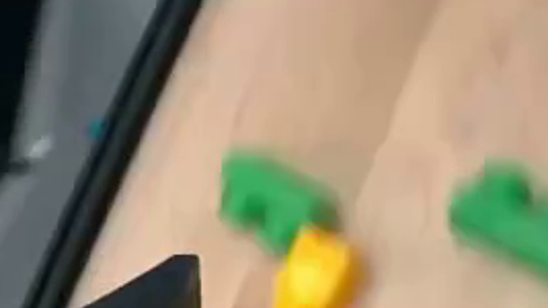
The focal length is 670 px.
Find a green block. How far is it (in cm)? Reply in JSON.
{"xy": [276, 202], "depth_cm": 36.4}
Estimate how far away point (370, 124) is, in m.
0.39
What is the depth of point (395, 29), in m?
0.40
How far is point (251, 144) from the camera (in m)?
0.41
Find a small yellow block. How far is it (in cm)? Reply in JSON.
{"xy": [321, 263], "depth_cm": 34.5}
